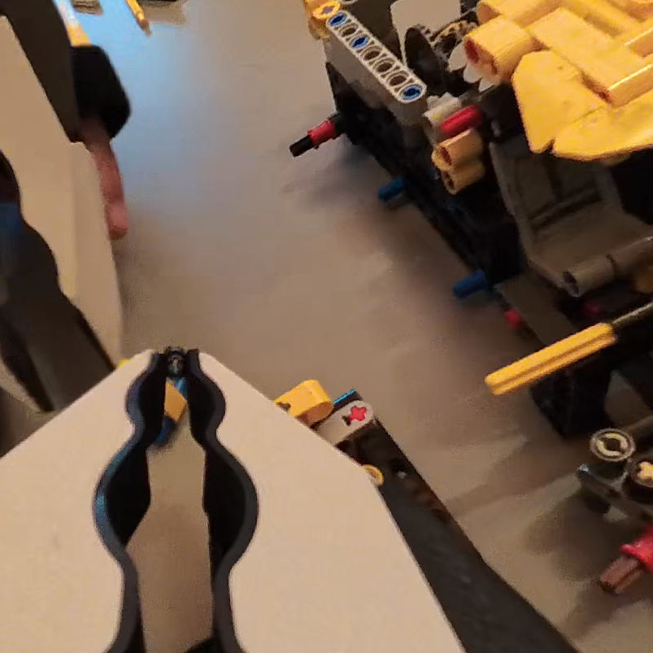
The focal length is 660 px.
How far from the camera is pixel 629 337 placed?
0.465 feet

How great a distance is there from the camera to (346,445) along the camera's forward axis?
0.168 metres

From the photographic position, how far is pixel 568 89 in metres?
0.147

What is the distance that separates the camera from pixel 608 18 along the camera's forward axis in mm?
155

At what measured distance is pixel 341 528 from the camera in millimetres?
87

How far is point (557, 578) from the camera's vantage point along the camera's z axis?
15.1cm

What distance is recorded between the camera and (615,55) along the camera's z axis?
14.9cm

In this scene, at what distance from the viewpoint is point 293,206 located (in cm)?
24.3
